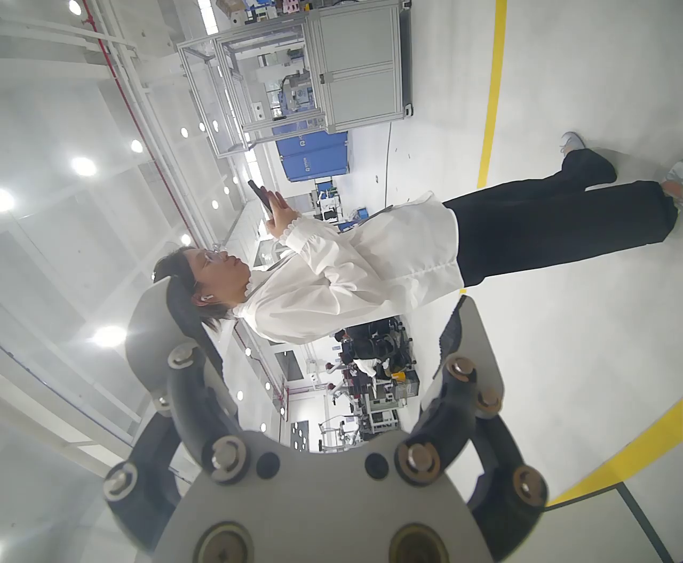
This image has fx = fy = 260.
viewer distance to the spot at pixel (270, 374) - 7.24 m.
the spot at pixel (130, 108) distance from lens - 4.20 m.
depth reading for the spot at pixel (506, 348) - 1.66 m.
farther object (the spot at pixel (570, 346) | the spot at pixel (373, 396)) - The spot at pixel (373, 396).
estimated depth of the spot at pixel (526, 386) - 1.52 m.
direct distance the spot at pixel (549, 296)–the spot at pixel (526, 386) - 0.66 m.
